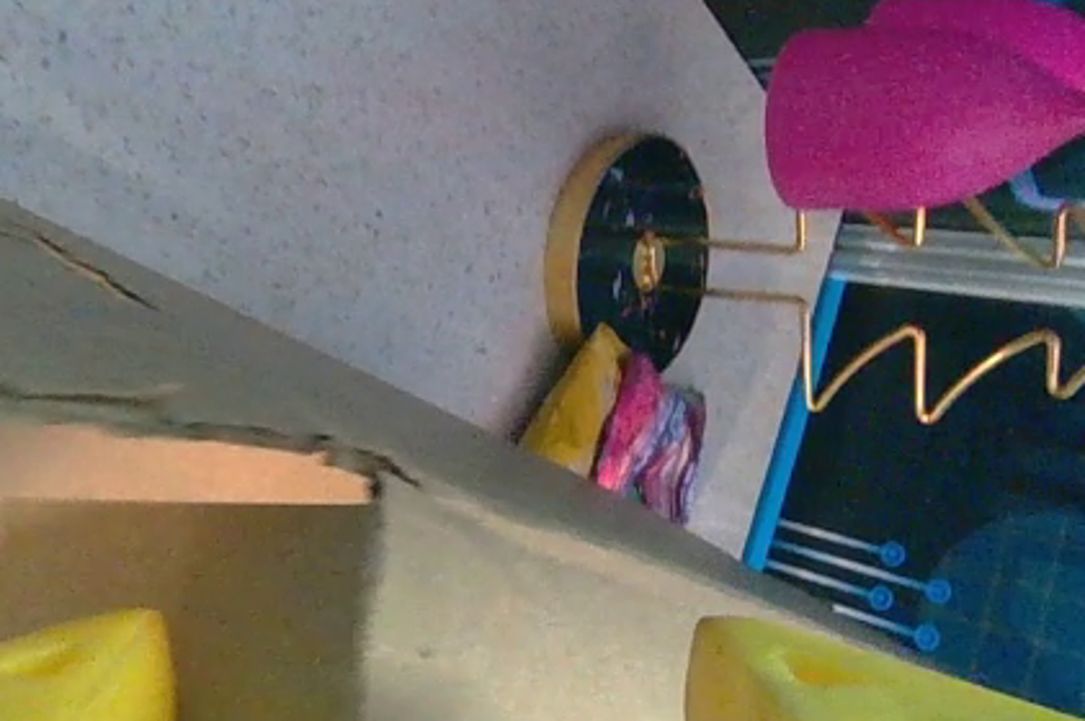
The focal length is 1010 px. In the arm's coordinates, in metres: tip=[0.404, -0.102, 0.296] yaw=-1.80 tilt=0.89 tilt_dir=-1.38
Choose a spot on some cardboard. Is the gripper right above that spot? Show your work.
Cardboard: at (434, 655)
Going straight down, the gripper lands at: (405, 657)
Offset right in the image ≈ 0.005 m
Offset up in the image ≈ -0.001 m
Image right, in the arm's axes = (cos(yaw), sin(yaw)) = (cos(-1.80), sin(-1.80)) = (-0.227, -0.974)
Image up, in the arm's axes = (-sin(yaw), cos(yaw)) = (0.974, -0.227)
Move = offset right × image right + offset up × image up = 0.005 × (-0.227, -0.974) + (-0.001) × (0.974, -0.227) = (-0.002, -0.005) m
New position = tip + move = (0.404, -0.102) + (-0.002, -0.005) = (0.402, -0.107) m
Length of the move = √((-0.002)² + (-0.005)²) = 0.005 m
Lined up (within 0.02 m)? 0.005 < 0.02, so yes
